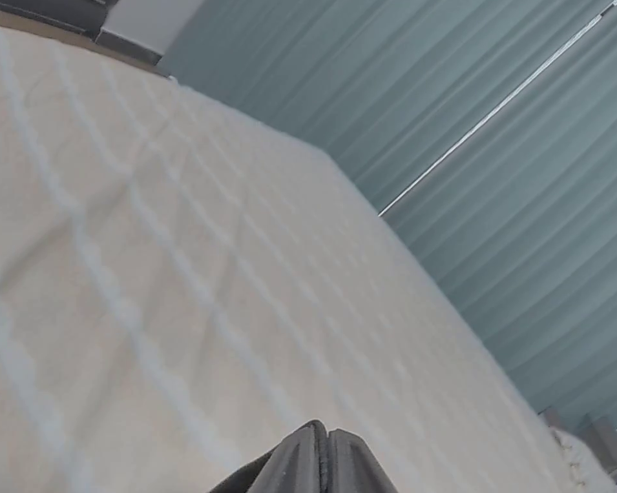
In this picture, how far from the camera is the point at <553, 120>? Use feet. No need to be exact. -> 4 feet
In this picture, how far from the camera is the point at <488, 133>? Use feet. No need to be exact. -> 4 feet
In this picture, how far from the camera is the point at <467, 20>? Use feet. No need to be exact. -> 4 feet
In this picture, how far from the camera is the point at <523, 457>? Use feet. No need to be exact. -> 2 feet
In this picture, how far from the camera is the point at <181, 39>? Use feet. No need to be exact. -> 6 feet
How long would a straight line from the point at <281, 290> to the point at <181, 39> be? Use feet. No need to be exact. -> 7 feet
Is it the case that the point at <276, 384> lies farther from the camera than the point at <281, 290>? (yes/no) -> no
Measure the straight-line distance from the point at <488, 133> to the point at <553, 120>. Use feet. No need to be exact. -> 1 foot
